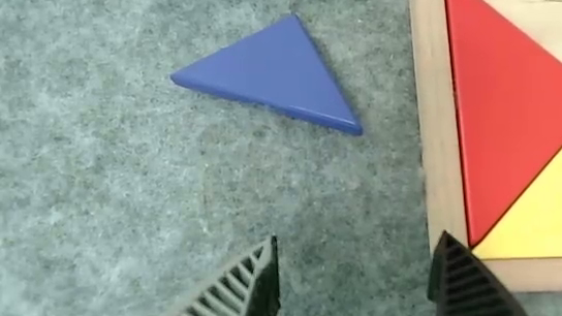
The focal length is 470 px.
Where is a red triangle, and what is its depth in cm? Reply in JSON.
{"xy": [506, 95], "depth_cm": 13.3}
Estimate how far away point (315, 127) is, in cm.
13.1
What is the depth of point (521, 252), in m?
0.124
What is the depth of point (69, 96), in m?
0.131
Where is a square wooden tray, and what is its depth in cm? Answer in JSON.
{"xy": [426, 95], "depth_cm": 13.2}
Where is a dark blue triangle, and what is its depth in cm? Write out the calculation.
Pixel: (274, 75)
Opposite edges: (266, 106), (291, 14)
Span in the image = √((291 - 266)² + (106 - 14)²) = 95 px
True span ≈ 2.7 cm
Distance = focal length × true span / span in the image = 470 × 2.7 / 95 = 13.4 cm
